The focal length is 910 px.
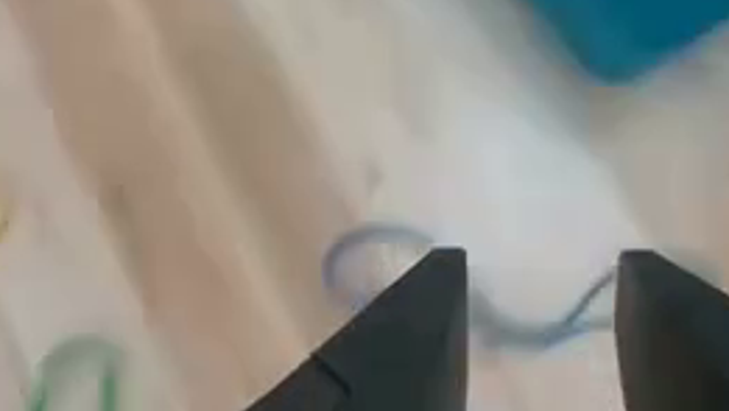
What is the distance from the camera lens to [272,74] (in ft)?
1.156

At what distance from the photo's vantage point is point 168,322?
33.6 centimetres

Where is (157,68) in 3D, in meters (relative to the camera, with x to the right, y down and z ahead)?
(-0.078, -0.053, 0.354)

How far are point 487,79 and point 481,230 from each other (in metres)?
0.060

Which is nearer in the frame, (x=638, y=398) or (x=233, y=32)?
(x=638, y=398)

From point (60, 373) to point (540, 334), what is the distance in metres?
0.171

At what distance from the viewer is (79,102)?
0.352m

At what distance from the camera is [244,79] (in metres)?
0.352

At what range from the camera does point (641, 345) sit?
0.093 metres

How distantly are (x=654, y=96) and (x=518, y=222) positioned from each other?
0.249ft

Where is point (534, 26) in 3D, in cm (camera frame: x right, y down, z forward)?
(6.9, -7.2, 35.4)

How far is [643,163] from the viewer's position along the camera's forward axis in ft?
1.125

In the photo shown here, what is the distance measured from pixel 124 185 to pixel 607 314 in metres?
0.185

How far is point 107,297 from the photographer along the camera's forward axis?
1.111 feet

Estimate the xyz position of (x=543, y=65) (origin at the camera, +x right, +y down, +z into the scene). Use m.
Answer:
(0.071, -0.055, 0.351)

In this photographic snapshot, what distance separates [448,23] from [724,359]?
294 mm

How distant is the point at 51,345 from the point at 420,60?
0.169 meters

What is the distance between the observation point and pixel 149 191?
0.345 metres

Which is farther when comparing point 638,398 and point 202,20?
point 202,20

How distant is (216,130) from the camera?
1.145ft
